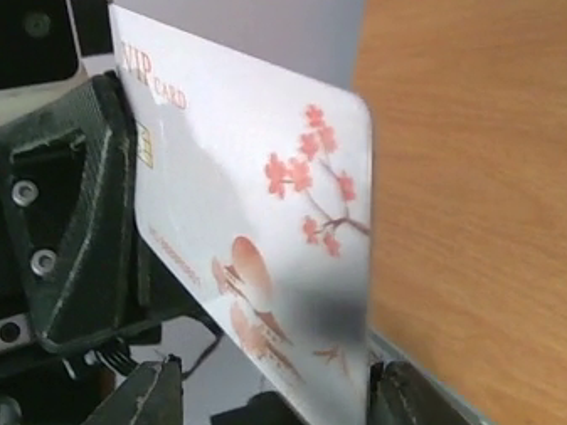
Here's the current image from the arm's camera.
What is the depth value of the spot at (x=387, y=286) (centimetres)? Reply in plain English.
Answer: The spot at (x=387, y=286) lies at roughly 57.4cm from the camera.
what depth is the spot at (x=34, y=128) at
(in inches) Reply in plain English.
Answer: The range from the camera to the spot at (x=34, y=128) is 6.7in.
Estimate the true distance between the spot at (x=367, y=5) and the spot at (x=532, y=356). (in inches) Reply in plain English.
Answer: The direct distance between the spot at (x=367, y=5) and the spot at (x=532, y=356) works out to 15.7in.
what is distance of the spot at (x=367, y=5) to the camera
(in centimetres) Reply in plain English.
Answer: The spot at (x=367, y=5) appears at a camera distance of 66.5cm.
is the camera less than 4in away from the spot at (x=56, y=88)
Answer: no
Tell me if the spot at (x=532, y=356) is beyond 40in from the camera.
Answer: no
